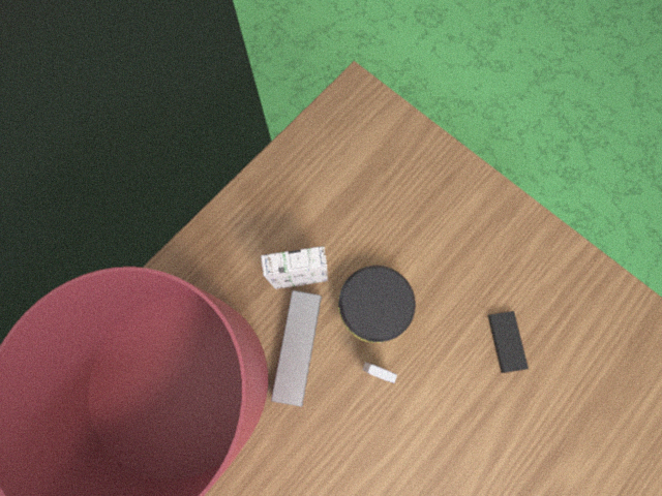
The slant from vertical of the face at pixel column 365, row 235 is 90°.
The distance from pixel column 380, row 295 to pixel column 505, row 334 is 152mm.
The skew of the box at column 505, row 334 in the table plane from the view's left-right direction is 81°.
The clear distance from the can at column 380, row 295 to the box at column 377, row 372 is 22mm.
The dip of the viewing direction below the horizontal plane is 76°.
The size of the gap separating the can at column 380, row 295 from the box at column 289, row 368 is 20mm.
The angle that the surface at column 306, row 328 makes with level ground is 0°.
